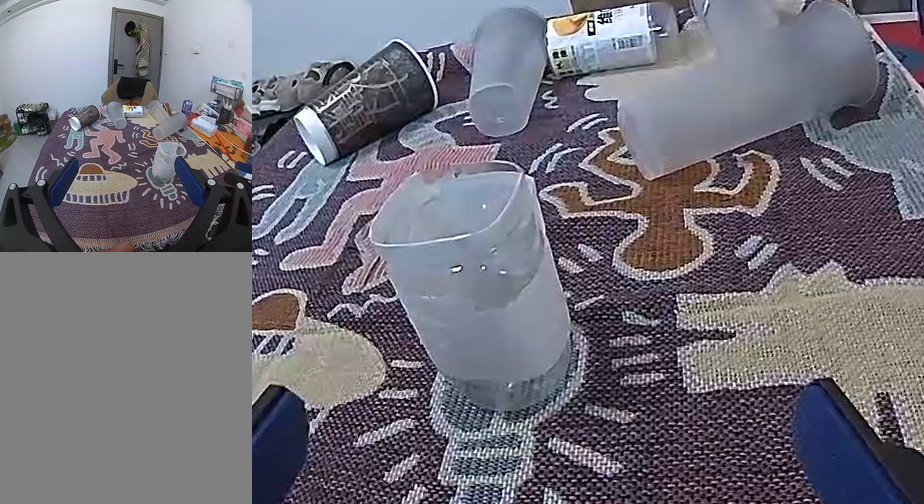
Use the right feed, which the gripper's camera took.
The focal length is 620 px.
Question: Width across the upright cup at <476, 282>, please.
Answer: 6.5 cm

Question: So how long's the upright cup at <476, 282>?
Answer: 11.2 cm

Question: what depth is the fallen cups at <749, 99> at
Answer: 40.1 cm

